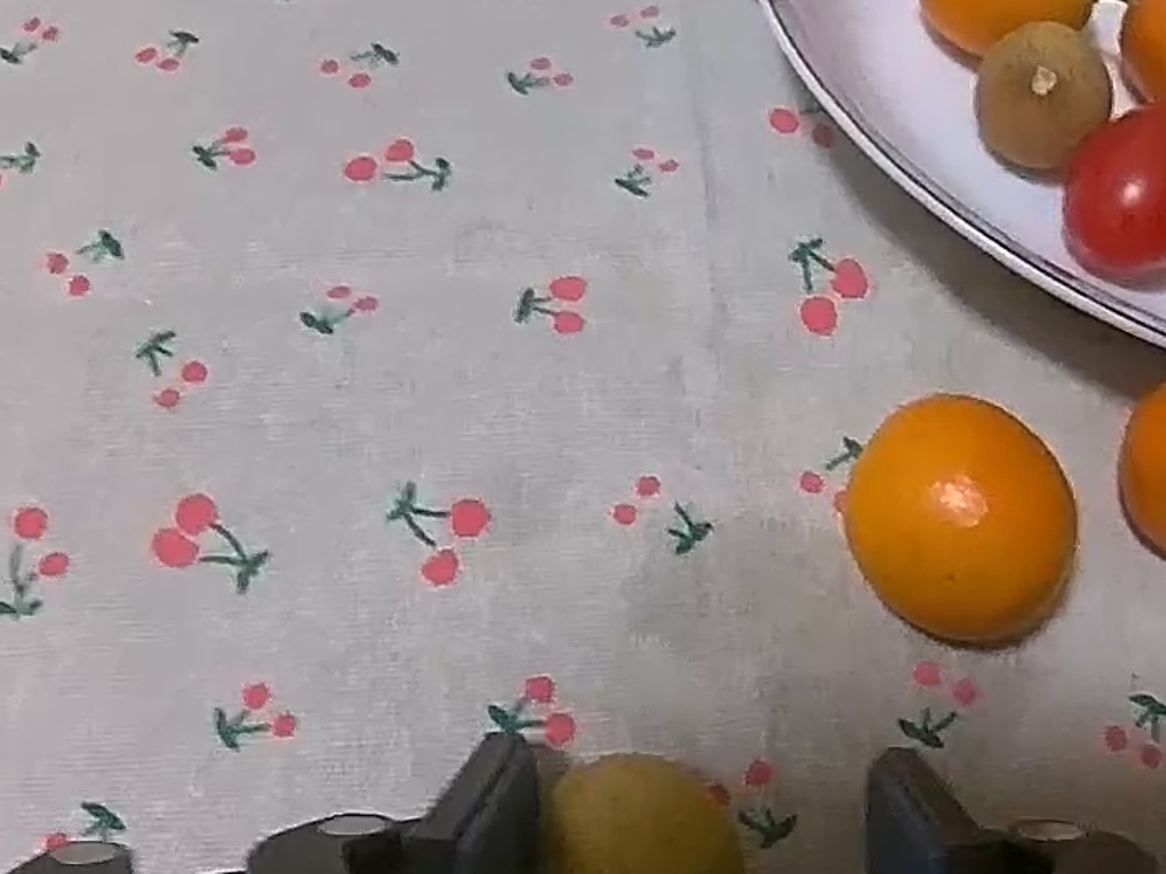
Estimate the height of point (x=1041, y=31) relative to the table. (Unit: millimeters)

32 mm

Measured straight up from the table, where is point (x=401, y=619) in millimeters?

0 mm

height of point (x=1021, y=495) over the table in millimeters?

27 mm

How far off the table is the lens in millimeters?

173 mm

